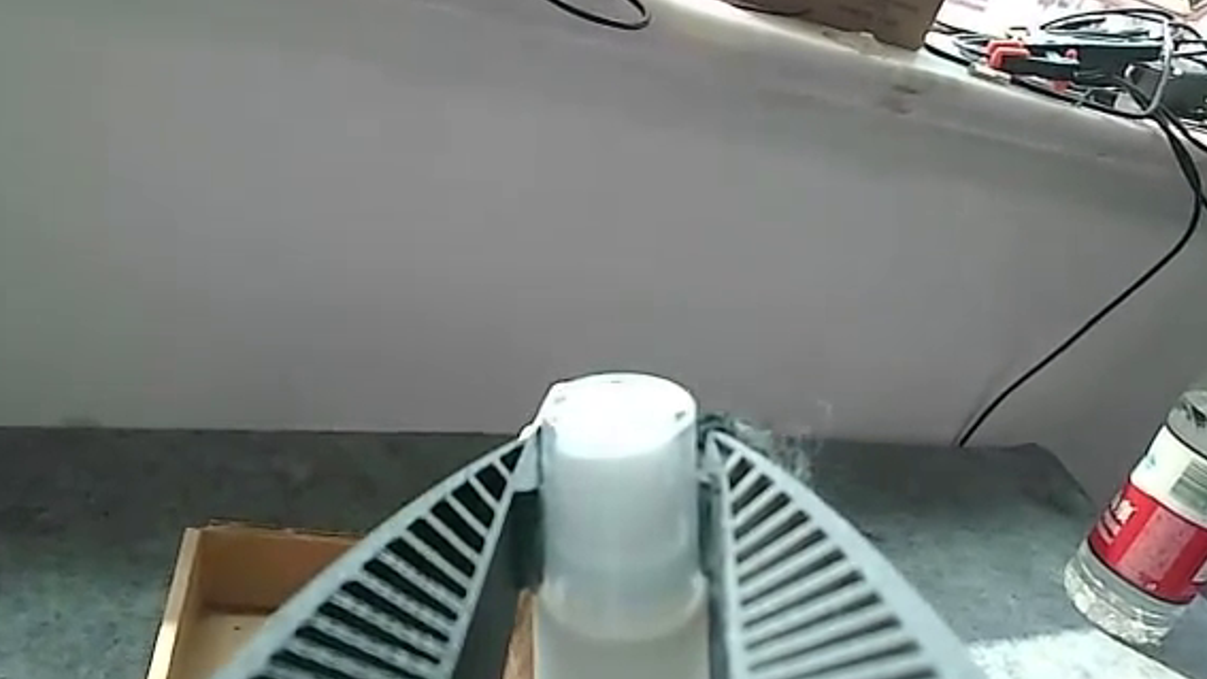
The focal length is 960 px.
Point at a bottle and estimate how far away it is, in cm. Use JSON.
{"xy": [1188, 503], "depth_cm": 54.2}
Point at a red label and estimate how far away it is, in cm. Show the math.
Pixel: (1154, 548)
Edges: (1134, 583), (1174, 511)
Apparent span = sqrt((1174 - 1134)^2 + (583 - 511)^2) = 82 px
True span: about 5.0 cm
Distance from the camera = focal length * true span / apparent span = 960 * 5.0 / 82 = 58.5 cm
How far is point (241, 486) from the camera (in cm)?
46.8
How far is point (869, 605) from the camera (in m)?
0.10
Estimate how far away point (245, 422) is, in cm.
50.5
